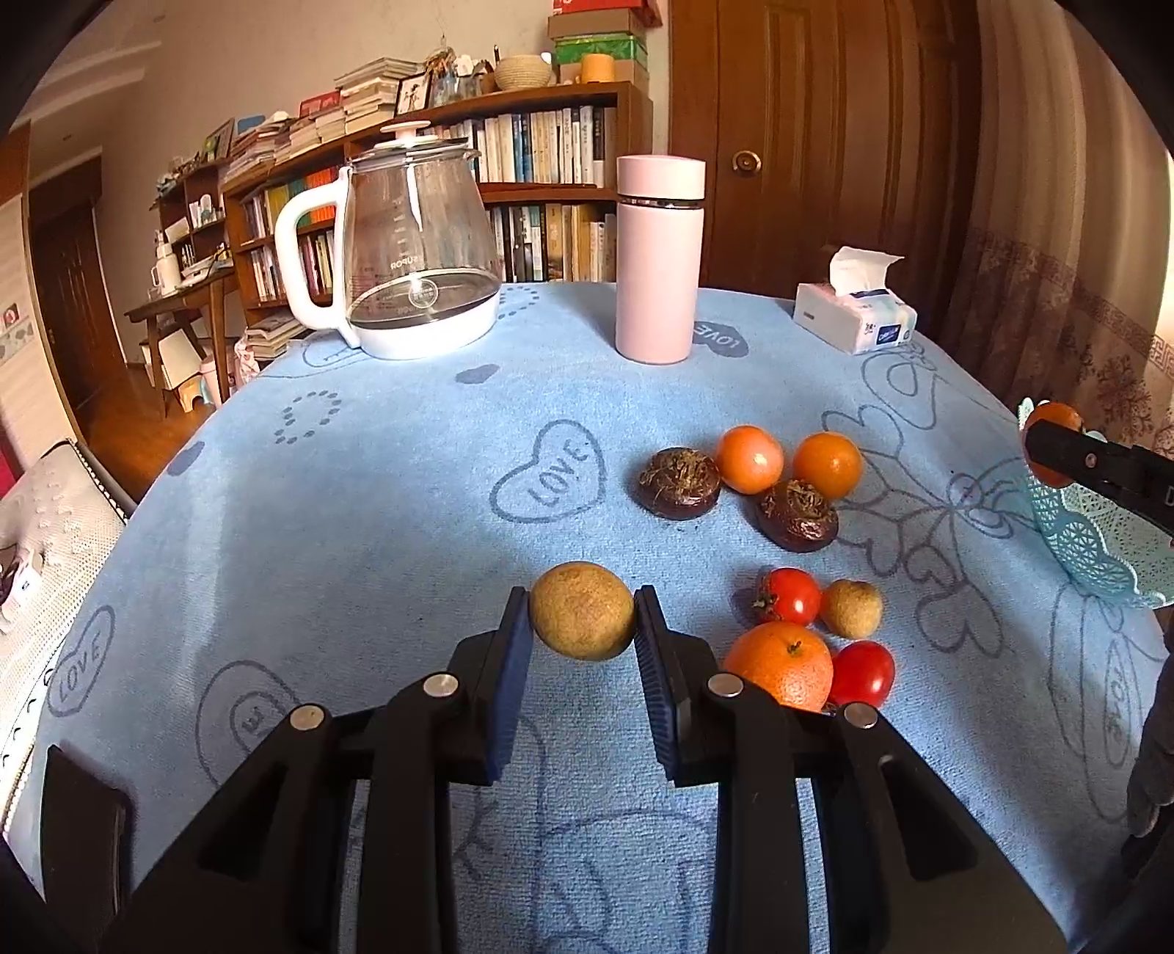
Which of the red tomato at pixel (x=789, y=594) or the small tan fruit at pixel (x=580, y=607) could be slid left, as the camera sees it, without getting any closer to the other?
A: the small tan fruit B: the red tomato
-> A
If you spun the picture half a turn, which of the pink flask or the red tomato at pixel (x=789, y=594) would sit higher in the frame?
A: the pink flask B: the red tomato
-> B
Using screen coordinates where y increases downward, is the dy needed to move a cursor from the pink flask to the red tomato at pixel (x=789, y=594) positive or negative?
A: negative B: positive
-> B
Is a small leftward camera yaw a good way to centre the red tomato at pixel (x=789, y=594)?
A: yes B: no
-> B
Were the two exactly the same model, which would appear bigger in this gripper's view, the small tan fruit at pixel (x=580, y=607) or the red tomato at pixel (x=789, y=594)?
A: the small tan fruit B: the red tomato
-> A
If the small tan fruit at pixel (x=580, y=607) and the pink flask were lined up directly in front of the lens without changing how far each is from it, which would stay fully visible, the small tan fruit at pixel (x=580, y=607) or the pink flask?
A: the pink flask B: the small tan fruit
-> B
